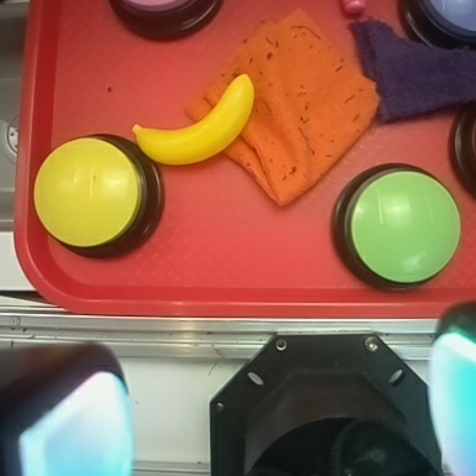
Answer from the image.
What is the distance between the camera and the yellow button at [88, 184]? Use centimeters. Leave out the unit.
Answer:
24.5
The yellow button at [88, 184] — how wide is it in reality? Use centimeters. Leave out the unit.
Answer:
6.7
